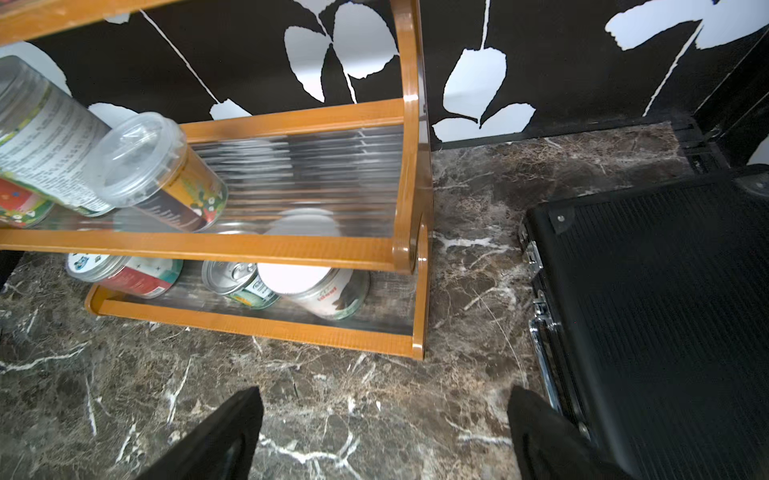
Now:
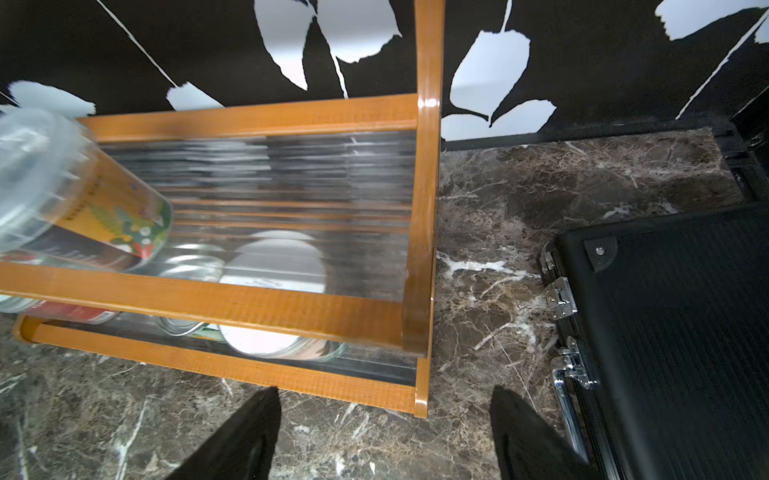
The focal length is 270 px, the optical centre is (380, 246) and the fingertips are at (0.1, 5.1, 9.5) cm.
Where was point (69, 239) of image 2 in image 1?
[167, 200]
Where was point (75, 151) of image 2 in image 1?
[176, 140]
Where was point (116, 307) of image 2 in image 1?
[188, 254]
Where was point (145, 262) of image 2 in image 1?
[207, 226]
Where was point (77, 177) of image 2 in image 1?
[178, 157]
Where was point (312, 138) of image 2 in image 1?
[329, 135]
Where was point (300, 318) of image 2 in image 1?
[323, 252]
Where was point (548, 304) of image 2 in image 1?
[527, 271]
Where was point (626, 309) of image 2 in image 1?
[581, 262]
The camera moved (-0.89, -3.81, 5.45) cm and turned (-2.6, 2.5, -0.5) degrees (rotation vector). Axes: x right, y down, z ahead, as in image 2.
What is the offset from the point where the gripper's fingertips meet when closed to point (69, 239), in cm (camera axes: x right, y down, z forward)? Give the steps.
Match in image 1: (167, 200)
Lens distortion: small
Without the rotation = (167, 200) rotated by (2.6, -2.5, 0.5) degrees = (146, 183)
Parallax in x = 146 - 69 = 77 px
Pixels from centre = 146 - 380 = -234 px
Depth = (focal length * move right - pixels from centre * move ahead) / parallax = (270 * (-0.89) - (-234) * 5.45) / 77 = (-240.3 - (-1275.3)) / 77 = 1035 / 77 = 13.4 cm
Right of the camera: about -15.6 cm
Down from the camera: about -0.4 cm
From the fingertips = (right, down, depth) - fingertips = (-15.6, -0.4, 13.4) - (0.1, 5.1, 9.5) = (-15.7, -5.5, 3.9) cm
Between the fingers? no
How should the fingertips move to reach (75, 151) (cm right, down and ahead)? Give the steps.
Match in image 1: (176, 140)
Lens distortion: small
Without the rotation = (176, 140) rotated by (2.6, -2.5, 0.5) degrees = (154, 120)
Parallax in x = 154 - 75 = 79 px
Pixels from centre = 154 - 380 = -226 px
Depth = (focal length * move right - pixels from centre * move ahead) / parallax = (270 * (-0.89) - (-226) * 5.45) / 79 = (-240.3 - (-1231.7)) / 79 = 991.4 / 79 = 12.5 cm
Right of the camera: about -14.2 cm
Down from the camera: about -4.1 cm
From the fingertips = (right, down, depth) - fingertips = (-14.2, -4.1, 12.5) - (0.1, 5.1, 9.5) = (-14.3, -9.2, 3.0) cm
Between the fingers? no
